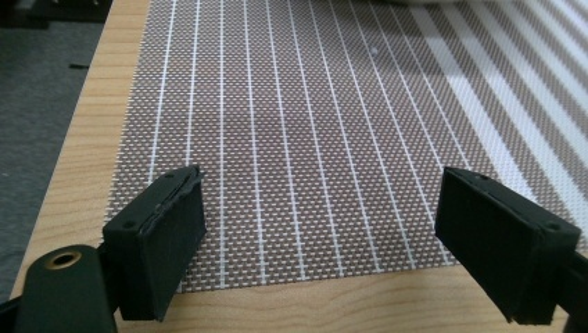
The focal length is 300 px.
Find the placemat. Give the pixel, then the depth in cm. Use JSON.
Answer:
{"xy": [312, 139], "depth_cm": 12.5}

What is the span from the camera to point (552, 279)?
60mm

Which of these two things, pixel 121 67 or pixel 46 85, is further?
pixel 46 85

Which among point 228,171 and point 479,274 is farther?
point 228,171

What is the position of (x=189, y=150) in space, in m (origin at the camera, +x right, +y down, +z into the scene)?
(-0.040, -0.006, 0.116)

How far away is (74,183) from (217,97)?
2.45 inches

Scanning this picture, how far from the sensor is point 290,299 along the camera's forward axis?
93 mm

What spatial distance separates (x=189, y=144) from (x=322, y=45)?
3.46 inches

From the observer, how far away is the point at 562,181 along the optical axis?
12.8cm

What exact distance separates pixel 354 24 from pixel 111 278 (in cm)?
16.6

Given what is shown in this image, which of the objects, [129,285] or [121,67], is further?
[121,67]

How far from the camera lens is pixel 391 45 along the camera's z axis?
163mm

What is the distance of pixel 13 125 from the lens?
0.813 meters

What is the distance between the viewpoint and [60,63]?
966mm

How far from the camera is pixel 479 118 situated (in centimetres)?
14.2

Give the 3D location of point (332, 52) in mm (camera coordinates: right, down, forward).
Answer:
(20, -59, 155)

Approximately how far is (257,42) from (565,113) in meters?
0.160

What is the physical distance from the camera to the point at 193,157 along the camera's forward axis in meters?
0.115
